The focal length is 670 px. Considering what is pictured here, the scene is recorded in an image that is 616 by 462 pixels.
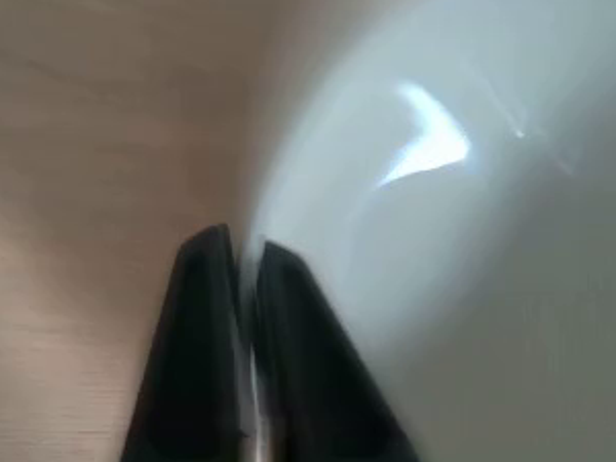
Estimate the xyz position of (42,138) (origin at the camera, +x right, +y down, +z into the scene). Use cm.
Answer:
(-6.4, -2.3, 15.7)

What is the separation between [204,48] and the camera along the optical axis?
0.611ft

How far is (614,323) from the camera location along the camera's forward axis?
18.8cm

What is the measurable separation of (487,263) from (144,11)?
0.367 ft

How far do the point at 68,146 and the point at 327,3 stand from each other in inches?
3.65

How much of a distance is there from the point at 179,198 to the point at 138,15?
1.92 inches

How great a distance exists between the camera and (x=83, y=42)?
16.6 centimetres

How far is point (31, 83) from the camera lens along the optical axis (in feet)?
0.515

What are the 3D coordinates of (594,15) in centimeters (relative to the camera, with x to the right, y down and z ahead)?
(6.1, -4.7, 16.3)

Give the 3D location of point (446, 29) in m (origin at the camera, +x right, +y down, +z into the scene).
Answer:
(0.029, -0.044, 0.158)

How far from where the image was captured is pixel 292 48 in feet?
0.660

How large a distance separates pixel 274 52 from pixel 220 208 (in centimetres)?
4.9

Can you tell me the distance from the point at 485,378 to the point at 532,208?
46mm

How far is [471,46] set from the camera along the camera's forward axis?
0.163 m

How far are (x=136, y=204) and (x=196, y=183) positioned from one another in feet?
0.061

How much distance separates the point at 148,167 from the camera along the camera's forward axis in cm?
17.3

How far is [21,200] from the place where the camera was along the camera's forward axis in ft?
0.500

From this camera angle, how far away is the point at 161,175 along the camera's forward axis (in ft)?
0.574
